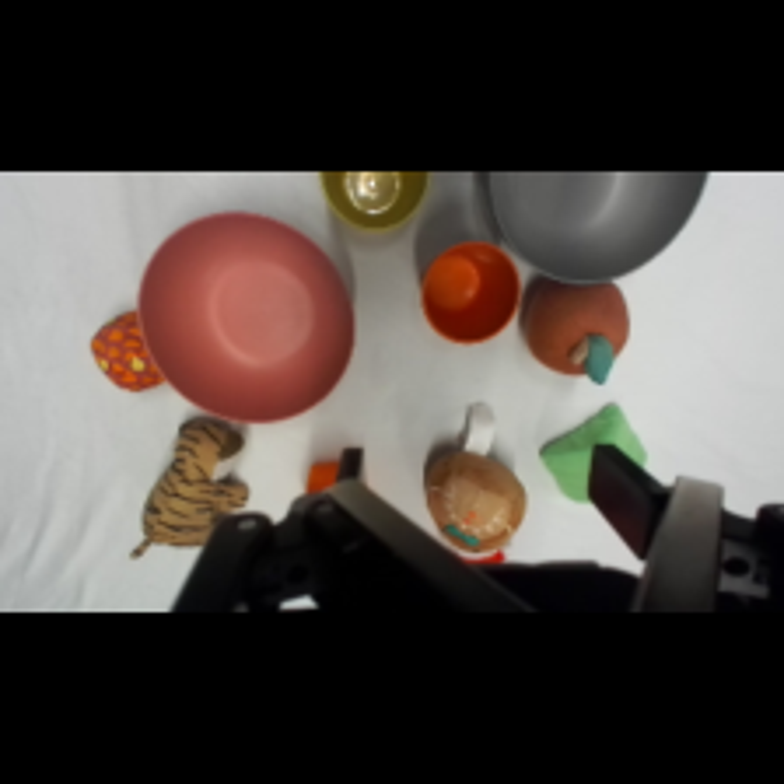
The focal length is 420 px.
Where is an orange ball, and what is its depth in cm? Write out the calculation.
Pixel: (575, 323)
Edges: (575, 285), (575, 372)
Span in the image = 372 − 285 = 87 px
Real span ≈ 7.6 cm
Distance from the camera = focal length × real span / span in the image = 420 × 7.6 / 87 = 36.7 cm
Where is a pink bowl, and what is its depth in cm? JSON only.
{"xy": [246, 316], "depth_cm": 40.4}
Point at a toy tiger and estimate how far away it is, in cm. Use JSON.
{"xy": [190, 484], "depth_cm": 39.5}
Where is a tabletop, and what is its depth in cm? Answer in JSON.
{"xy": [71, 246], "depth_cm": 37.5}
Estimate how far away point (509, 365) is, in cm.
44.2
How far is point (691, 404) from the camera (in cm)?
47.1
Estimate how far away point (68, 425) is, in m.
0.431
